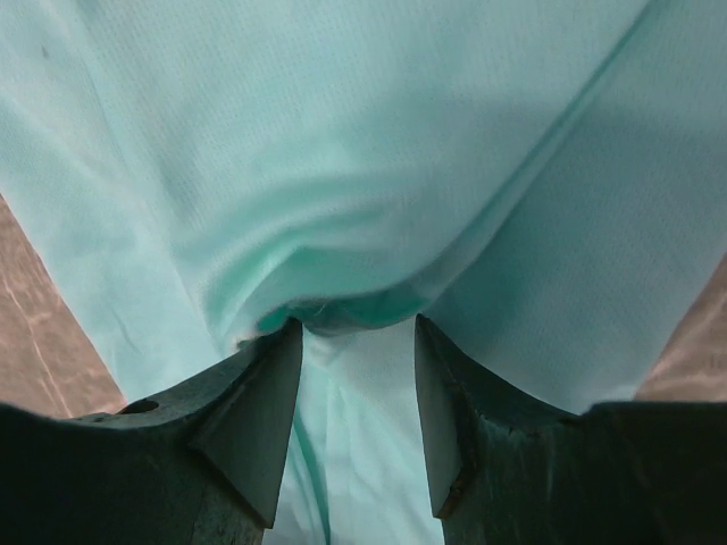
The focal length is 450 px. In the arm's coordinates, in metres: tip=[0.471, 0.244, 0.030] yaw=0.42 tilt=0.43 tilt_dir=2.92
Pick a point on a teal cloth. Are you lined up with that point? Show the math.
Teal cloth: at (225, 167)
Going straight down, the gripper lands at: (356, 325)
Offset right in the picture: about -0.037 m
Offset up in the picture: about 0.053 m
Picture right, in the arm's axes = (cos(yaw), sin(yaw)) = (cos(0.42), sin(0.42)) = (0.913, 0.408)
Picture up, in the arm's axes = (-sin(yaw), cos(yaw)) = (-0.408, 0.913)
Move = offset right * picture right + offset up * picture up = -0.037 * (0.913, 0.408) + 0.053 * (-0.408, 0.913) = (-0.055, 0.033) m
Goal = tip + move = (0.471, 0.244) + (-0.055, 0.033) = (0.416, 0.277) m
Length of the move = sqrt((-0.055)^2 + 0.033^2) = 0.064 m
Lined up (within 0.02 m)? 0.064 >= 0.02, so no
